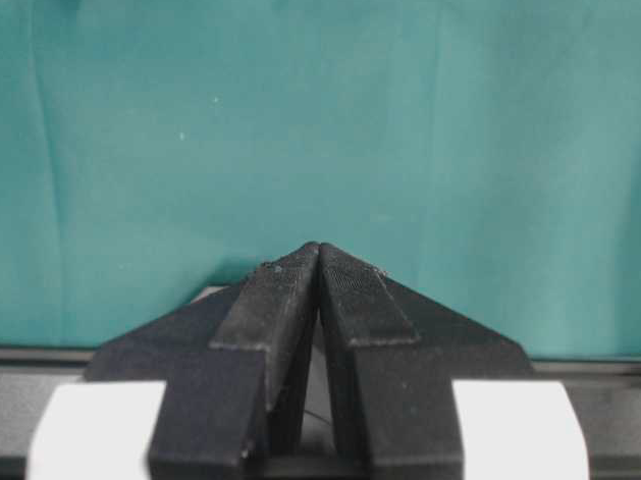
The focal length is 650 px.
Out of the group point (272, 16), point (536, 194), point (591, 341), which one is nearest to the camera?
point (272, 16)

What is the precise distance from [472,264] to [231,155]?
0.582 ft

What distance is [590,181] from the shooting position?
430 mm

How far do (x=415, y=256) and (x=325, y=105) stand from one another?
0.387 ft

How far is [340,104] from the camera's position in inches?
16.12

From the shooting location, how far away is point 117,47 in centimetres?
39.4

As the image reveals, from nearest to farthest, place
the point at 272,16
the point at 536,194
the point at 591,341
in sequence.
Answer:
the point at 272,16 < the point at 536,194 < the point at 591,341

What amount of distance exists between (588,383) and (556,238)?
110mm

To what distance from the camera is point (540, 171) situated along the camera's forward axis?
16.82 inches

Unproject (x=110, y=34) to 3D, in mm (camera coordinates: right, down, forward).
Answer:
(-128, -126, 392)

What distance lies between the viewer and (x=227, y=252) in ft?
1.424

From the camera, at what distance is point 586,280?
0.450 metres

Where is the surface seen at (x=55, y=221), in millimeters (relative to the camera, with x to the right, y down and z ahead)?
(-174, -12, 423)

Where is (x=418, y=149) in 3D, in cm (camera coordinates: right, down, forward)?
(6.3, -5.9, 41.9)

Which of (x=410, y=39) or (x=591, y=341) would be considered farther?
(x=591, y=341)

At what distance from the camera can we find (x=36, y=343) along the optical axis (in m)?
0.447

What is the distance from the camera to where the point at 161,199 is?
0.422 meters

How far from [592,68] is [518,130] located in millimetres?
59

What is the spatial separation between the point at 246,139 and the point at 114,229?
0.107 metres

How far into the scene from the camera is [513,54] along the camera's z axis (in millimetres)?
405

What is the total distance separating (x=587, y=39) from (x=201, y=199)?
0.264m
